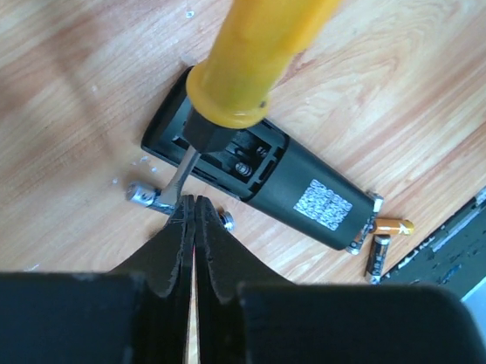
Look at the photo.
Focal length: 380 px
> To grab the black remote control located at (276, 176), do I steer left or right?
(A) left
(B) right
(B) right
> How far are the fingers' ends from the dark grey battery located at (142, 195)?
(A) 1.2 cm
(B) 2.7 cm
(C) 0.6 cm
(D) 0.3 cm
(B) 2.7 cm
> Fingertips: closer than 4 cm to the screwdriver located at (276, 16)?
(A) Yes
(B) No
(B) No
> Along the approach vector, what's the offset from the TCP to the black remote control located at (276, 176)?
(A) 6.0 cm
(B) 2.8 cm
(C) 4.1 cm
(B) 2.8 cm
